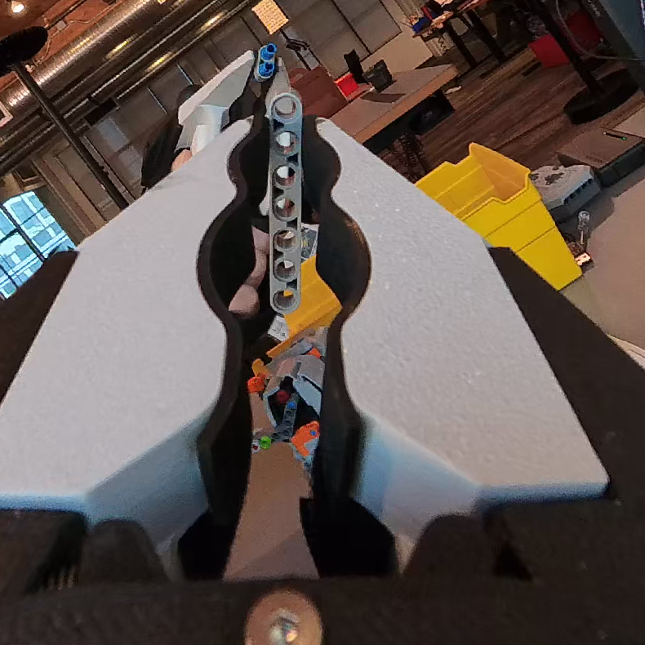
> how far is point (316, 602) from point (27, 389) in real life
4.0 cm
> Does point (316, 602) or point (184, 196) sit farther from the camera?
point (184, 196)
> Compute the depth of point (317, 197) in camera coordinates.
12.7 cm
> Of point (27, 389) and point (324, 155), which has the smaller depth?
point (27, 389)
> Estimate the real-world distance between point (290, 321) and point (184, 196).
62.0 cm
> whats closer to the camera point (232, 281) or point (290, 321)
point (232, 281)
